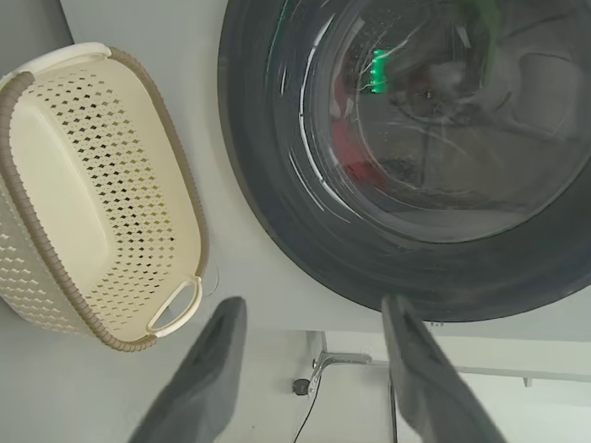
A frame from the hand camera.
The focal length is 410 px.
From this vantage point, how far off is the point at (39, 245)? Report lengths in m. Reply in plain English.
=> Measured from the camera, the point at (39, 245) is 0.295 m away.
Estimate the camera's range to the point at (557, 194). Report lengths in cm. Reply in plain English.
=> The camera sees the point at (557, 194) at a depth of 40.9 cm.
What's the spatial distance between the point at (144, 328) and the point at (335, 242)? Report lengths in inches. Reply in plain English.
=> A string stretched from the point at (144, 328) to the point at (335, 242) would measure 9.1 in.
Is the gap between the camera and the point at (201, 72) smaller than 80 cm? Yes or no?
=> yes
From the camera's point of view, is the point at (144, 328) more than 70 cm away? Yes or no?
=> no
